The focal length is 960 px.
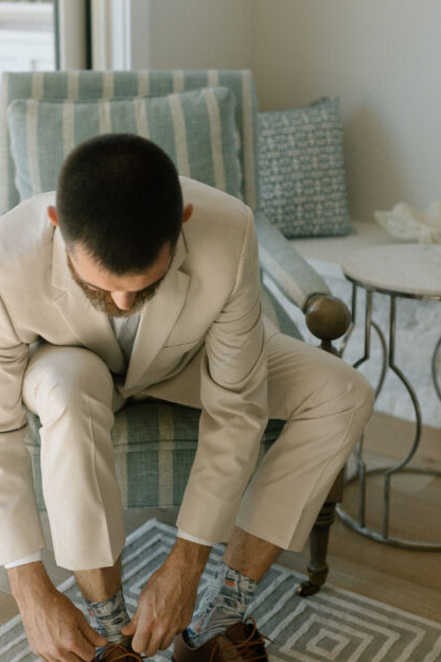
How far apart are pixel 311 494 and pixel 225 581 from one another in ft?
0.66

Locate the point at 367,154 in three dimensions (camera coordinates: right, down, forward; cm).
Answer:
(43, -52, 280)

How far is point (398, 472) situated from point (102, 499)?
114 centimetres

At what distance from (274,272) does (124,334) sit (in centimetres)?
44

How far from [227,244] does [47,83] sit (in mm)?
803

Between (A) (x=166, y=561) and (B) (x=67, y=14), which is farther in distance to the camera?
(B) (x=67, y=14)

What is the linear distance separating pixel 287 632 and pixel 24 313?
77 cm

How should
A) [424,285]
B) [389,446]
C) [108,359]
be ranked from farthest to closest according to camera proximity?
[389,446] → [424,285] → [108,359]

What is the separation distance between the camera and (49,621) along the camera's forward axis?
1.35 metres

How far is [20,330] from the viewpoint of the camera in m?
1.40

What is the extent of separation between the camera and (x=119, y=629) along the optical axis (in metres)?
1.46

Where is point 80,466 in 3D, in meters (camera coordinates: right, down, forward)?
(-0.20, 0.19, 1.35)

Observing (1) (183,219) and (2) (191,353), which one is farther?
(2) (191,353)

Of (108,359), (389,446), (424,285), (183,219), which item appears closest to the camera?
(183,219)

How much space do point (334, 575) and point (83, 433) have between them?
77 centimetres

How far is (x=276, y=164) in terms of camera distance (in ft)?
8.45

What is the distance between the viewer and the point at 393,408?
261 centimetres

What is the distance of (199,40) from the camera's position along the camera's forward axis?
108 inches

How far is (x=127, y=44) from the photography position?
246 centimetres

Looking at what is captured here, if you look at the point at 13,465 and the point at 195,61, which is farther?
the point at 195,61

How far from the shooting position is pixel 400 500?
2.21 meters

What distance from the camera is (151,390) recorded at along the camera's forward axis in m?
1.61

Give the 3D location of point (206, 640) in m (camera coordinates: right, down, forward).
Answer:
(-0.02, 0.49, 1.56)
